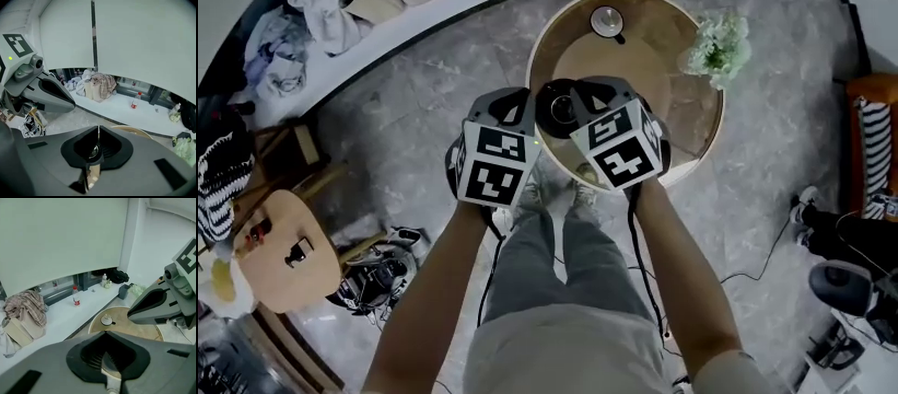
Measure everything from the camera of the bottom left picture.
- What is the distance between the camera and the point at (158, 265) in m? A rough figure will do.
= 1.68
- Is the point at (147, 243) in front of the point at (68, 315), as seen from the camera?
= No
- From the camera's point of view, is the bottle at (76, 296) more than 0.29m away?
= Yes
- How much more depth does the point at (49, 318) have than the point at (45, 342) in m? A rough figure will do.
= 0.11
